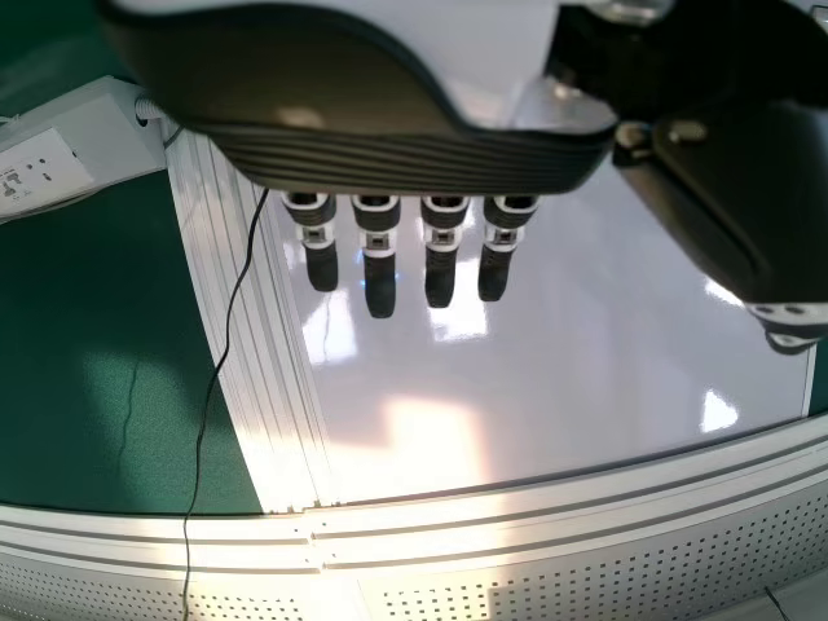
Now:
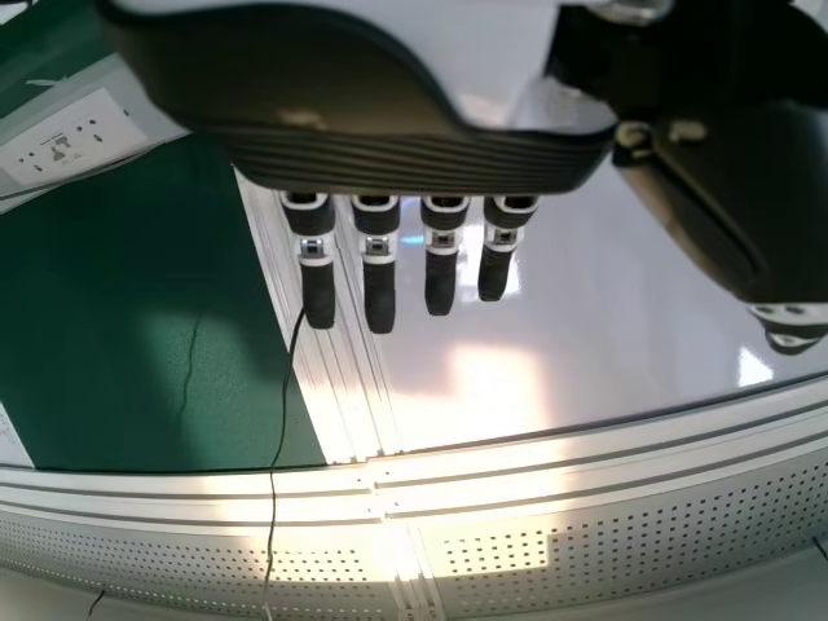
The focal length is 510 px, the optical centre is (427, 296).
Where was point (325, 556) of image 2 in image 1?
[264, 604]
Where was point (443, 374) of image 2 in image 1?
[380, 426]
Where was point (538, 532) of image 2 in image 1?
[478, 586]
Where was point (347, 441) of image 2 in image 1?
[282, 490]
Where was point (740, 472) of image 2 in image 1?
[686, 526]
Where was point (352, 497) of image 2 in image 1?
[288, 547]
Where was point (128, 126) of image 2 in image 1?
[76, 167]
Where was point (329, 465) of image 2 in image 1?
[265, 514]
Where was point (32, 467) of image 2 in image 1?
out of view
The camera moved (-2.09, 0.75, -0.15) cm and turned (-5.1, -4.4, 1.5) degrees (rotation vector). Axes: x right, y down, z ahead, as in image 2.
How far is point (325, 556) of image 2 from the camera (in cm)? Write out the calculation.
Match in image 1: (264, 604)
Lens distortion: too large to triangulate
Depth ≈ 57.8 cm
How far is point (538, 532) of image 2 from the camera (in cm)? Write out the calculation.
Match in image 1: (478, 586)
Lens distortion: too large to triangulate
Depth ≈ 53.5 cm
